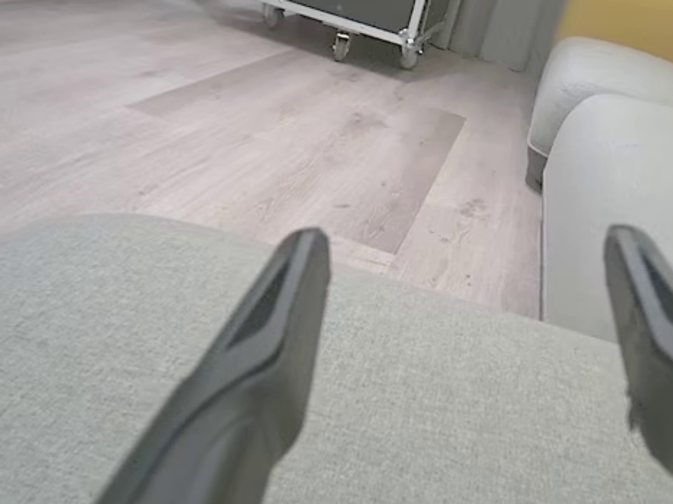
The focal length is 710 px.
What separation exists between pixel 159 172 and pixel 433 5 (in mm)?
1707

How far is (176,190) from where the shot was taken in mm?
1346

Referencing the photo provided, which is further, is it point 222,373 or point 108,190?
point 108,190

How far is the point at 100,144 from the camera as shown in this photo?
146.2cm

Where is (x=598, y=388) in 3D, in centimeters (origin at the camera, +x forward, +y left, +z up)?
(37.3, -14.2, -7.5)

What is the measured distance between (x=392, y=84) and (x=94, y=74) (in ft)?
3.50

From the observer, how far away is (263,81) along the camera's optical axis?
2148 millimetres

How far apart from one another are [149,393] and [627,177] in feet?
2.61

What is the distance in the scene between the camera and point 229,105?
6.135ft

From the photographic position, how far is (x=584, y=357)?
0.41 meters

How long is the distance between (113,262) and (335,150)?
1.37 meters

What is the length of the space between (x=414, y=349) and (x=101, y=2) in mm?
2535

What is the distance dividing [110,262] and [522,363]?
233 millimetres

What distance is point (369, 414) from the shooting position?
318 millimetres

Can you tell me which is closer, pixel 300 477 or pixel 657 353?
pixel 657 353

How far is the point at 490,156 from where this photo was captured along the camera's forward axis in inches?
79.48

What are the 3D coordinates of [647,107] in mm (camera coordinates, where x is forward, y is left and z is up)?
(1359, -639, 298)

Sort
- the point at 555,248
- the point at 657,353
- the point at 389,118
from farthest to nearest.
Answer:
the point at 389,118
the point at 555,248
the point at 657,353

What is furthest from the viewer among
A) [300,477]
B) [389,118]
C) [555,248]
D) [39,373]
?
[389,118]

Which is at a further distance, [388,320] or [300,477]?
[388,320]

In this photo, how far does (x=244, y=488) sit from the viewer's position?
0.07 m

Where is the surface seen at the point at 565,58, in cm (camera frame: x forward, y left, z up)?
(205.7, -69.9, 59.8)

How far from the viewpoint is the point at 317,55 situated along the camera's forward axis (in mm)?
2666
